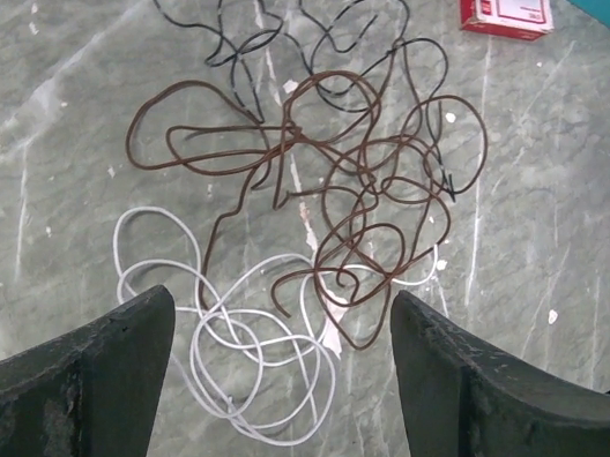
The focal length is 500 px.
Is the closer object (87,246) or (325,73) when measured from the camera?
(87,246)

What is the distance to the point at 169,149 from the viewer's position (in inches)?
9.58

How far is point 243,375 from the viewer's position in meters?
0.25

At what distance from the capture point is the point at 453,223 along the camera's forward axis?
31.8 centimetres

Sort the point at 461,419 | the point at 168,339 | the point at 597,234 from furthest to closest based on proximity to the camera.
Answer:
1. the point at 597,234
2. the point at 168,339
3. the point at 461,419

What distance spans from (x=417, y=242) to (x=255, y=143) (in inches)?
4.57

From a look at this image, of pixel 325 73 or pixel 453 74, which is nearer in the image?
pixel 325 73

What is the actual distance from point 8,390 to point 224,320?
0.18 meters

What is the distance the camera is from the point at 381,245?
29.3cm

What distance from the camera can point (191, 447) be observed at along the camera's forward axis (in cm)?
24.0

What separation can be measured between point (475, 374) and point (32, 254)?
0.20m

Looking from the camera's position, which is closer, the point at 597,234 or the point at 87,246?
the point at 87,246

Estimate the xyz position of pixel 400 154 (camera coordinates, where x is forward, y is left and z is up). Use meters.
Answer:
(0.303, -0.058, 0.045)

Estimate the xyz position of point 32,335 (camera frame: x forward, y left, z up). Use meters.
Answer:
(0.213, 0.118, -0.046)

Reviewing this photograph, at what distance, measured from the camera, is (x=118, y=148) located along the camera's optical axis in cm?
23.3

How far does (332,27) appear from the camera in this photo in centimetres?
28.7

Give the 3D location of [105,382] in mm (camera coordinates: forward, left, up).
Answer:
(96, 39, -30)

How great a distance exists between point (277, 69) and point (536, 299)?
0.23 metres

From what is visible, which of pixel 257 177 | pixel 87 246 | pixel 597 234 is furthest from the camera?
pixel 597 234

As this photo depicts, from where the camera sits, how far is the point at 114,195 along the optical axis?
0.23 metres

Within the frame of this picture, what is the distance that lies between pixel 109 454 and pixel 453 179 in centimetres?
27.0

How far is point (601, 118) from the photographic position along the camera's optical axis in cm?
38.8

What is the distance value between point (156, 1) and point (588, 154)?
0.32m
